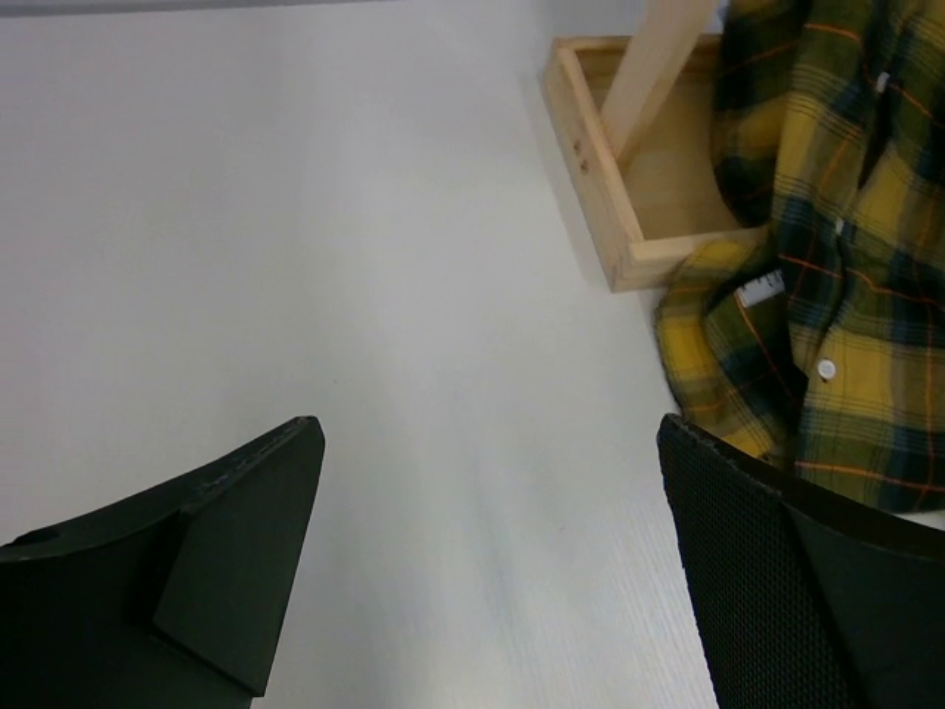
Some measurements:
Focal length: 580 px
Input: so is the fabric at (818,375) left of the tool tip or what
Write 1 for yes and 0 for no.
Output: 0
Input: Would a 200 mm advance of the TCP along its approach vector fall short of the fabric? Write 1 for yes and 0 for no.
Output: 0
